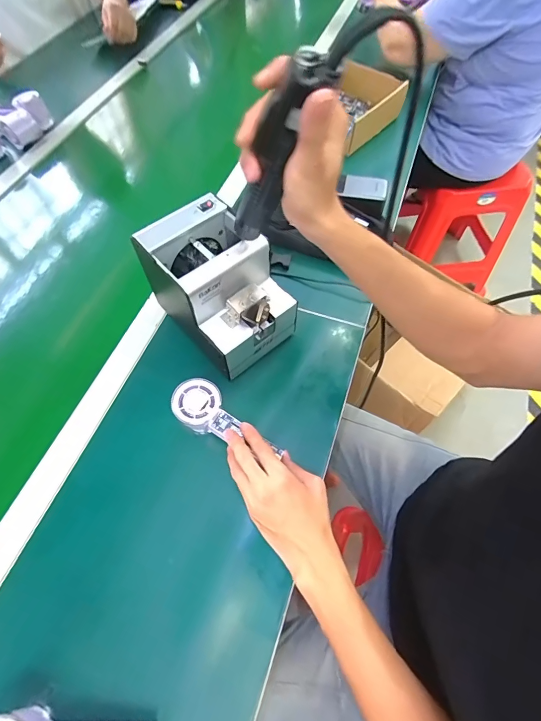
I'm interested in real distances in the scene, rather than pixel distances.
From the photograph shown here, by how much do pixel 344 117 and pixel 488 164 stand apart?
105.6 centimetres

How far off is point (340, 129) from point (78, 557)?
530mm

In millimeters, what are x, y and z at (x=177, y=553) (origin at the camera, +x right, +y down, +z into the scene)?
(-124, 258, 488)

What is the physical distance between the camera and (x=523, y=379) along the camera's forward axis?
1.192 feet

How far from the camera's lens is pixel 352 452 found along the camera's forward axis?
0.661m

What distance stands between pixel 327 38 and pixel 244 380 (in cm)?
123.1

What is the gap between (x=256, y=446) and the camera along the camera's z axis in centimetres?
40.7

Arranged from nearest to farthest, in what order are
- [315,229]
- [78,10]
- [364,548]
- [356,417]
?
[315,229], [356,417], [364,548], [78,10]

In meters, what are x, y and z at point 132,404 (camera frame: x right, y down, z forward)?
(-0.210, 0.066, 0.554)

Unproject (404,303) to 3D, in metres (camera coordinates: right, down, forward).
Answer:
(0.136, -0.058, 0.370)

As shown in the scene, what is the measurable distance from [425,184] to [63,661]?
137.3 centimetres

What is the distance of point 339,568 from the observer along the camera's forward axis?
1.199ft

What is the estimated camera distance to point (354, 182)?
0.645 metres

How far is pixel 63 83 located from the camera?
1406mm

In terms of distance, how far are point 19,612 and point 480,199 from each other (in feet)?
4.783

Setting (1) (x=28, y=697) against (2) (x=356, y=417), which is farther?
(2) (x=356, y=417)

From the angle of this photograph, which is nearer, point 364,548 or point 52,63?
point 364,548

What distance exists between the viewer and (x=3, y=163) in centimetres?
83.4

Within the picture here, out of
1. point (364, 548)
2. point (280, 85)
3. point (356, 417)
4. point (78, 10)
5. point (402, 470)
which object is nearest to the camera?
point (280, 85)

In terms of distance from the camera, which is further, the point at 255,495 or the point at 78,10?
the point at 78,10

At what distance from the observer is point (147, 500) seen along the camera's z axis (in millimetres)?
512

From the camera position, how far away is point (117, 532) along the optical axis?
1.555 ft

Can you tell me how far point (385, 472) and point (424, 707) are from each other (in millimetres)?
333
